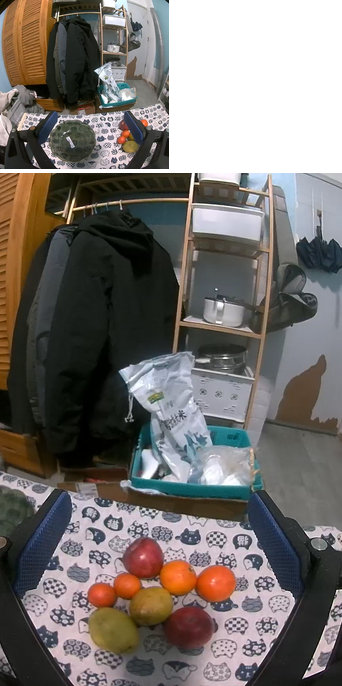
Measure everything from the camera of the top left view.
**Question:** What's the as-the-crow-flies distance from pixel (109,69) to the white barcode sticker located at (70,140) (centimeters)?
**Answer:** 65.2

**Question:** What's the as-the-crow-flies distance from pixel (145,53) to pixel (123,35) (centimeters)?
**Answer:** 104.0

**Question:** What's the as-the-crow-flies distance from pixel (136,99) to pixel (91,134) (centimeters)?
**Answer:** 53.0

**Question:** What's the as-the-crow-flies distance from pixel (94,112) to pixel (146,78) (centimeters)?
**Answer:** 169.2

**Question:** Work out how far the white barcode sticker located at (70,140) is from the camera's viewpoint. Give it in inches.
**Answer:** 13.9

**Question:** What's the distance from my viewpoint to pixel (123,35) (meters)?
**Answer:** 0.875

